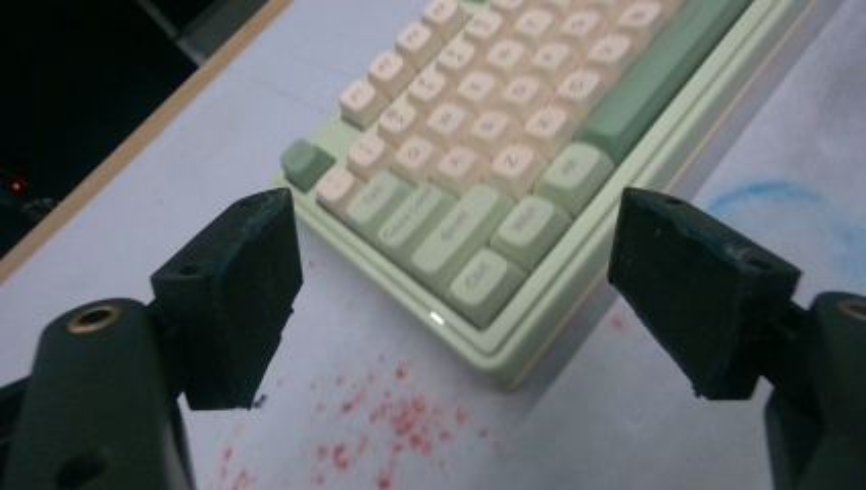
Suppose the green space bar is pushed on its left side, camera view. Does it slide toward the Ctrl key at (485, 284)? no
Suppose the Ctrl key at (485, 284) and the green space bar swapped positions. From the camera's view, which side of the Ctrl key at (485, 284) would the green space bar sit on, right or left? left
